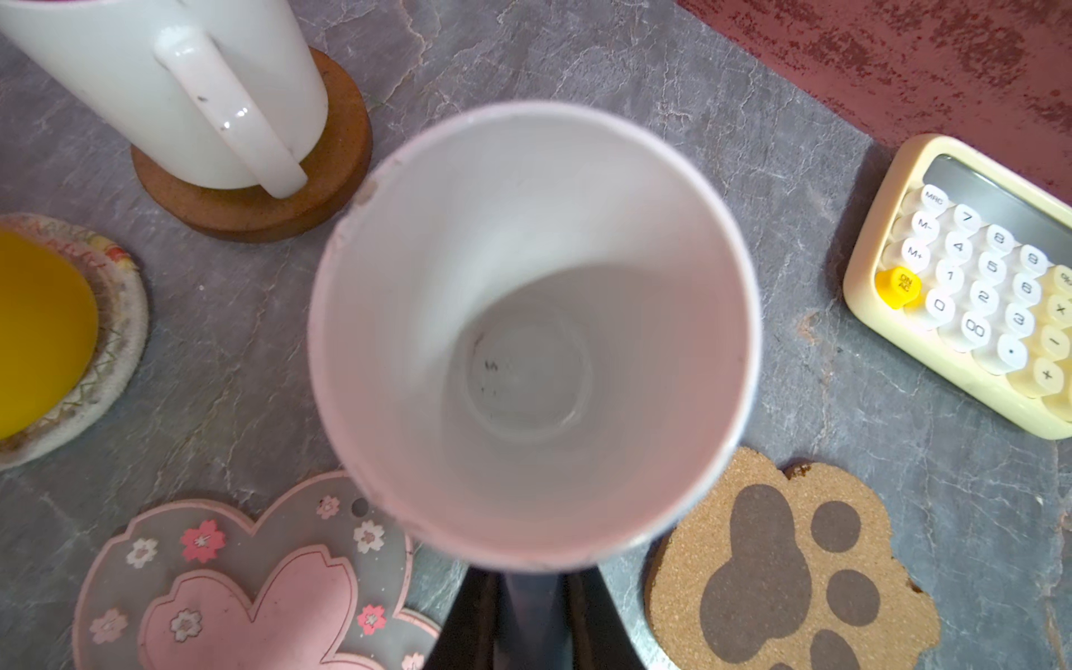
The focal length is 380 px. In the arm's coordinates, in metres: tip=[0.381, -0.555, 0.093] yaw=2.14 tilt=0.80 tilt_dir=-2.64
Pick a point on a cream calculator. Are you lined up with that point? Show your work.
Cream calculator: at (958, 277)
Spot straight below the gripper: (529, 550)
Error right in the picture ≈ 0.220 m
Error up in the picture ≈ 0.103 m
Picture right, in the arm's axes = (cos(yaw), sin(yaw)) = (cos(2.14), sin(2.14)) = (-0.539, 0.842)
Picture up, in the arm's axes = (-sin(yaw), cos(yaw)) = (-0.842, -0.539)
Move = error right × picture right + error up × picture up = 0.220 × (-0.539, 0.842) + 0.103 × (-0.842, -0.539) = (-0.205, 0.130) m
New position = tip + move = (0.381, -0.555) + (-0.205, 0.130) = (0.176, -0.425) m
Length of the move = √((-0.205)² + 0.130²) = 0.243 m
Lined up (within 0.02 m)? 0.243 ≥ 0.02, so no
